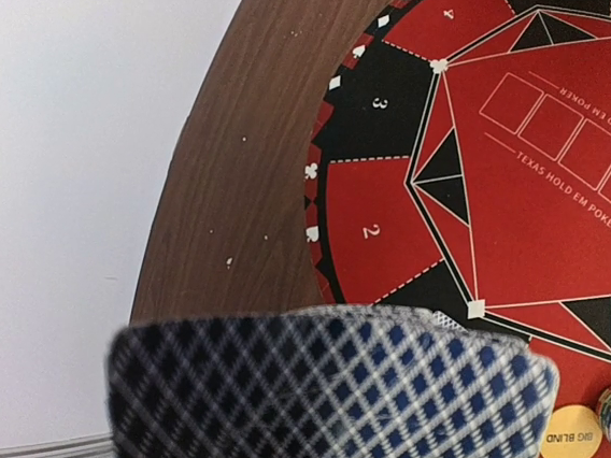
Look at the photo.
far object the orange big blind button at (570,438) vs the spot at pixel (169,241) ... the spot at pixel (169,241)
the orange big blind button at (570,438)–the spot at pixel (318,40) distance ... 436 millimeters
straight-line distance the spot at pixel (511,269) to the spot at pixel (179,218) ... 382 millimeters
